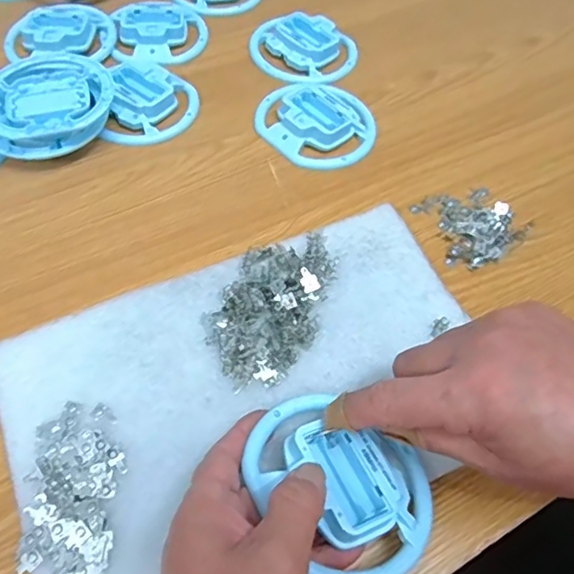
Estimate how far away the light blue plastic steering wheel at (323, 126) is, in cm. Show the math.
Endpoints: (254, 126), (376, 126)
Real size ≈ 10.6 cm
Size in pixels = 376 − 254 = 122 px
Focal length ≈ 540 px
Distance from the camera = focal length × real size ÷ size in pixels = 540 × 10.6 ÷ 122 = 46.9 cm
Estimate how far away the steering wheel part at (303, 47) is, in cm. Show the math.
Endpoints: (248, 46), (357, 48)
Real size ≈ 10.6 cm
Size in pixels = √((357 − 248)² + (48 − 46)²) = 109 px
Distance from the camera = focal length × real size ÷ size in pixels = 540 × 10.6 ÷ 109 = 52.5 cm
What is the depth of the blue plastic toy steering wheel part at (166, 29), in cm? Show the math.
Endpoints: (116, 34), (209, 35)
Real size ≈ 9.0 cm
Size in pixels = √((209 − 116)² + (35 − 34)²) = 93 px
Distance from the camera = focal length × real size ÷ size in pixels = 540 × 9.0 ÷ 93 = 52.3 cm
